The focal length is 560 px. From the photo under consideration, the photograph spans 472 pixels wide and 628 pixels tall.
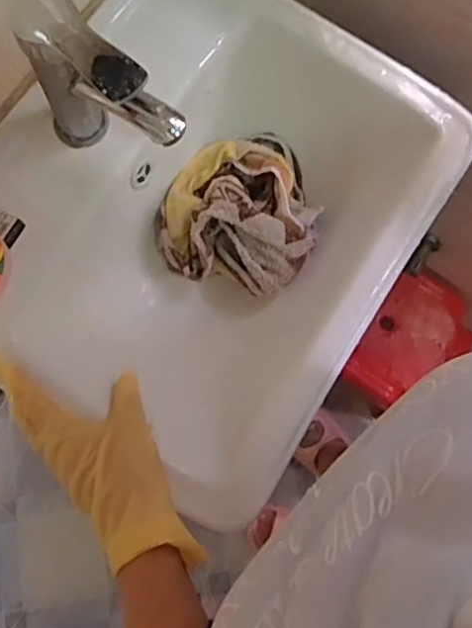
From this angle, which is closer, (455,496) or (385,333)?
(455,496)

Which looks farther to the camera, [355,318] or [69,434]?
[355,318]

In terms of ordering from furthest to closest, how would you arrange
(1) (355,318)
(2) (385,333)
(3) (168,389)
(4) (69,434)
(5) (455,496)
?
1. (2) (385,333)
2. (3) (168,389)
3. (1) (355,318)
4. (4) (69,434)
5. (5) (455,496)

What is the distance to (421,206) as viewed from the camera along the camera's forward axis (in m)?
0.494

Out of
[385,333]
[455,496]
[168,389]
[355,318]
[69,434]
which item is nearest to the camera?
[455,496]

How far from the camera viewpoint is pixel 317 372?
1.560 feet

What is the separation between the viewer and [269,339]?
1.936 ft

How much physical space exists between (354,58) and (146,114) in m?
0.231

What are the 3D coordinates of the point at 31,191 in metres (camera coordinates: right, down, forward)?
(-0.179, -0.107, 0.475)

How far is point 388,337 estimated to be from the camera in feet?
3.741

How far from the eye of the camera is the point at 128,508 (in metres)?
0.411

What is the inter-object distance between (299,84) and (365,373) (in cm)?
71.1

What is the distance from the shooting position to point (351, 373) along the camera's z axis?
1.131 metres

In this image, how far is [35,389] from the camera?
0.435 meters

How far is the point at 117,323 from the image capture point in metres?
0.536

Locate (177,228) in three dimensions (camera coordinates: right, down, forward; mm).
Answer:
(-57, -84, 544)

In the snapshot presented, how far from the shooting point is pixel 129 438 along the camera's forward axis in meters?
0.428

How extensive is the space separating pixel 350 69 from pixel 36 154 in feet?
0.978

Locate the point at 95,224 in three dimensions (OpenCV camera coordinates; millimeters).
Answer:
(-131, -84, 514)

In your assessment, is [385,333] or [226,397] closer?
[226,397]

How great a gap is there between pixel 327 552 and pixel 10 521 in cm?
123.1

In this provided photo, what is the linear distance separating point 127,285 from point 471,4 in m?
0.434

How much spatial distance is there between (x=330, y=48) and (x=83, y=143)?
245 mm
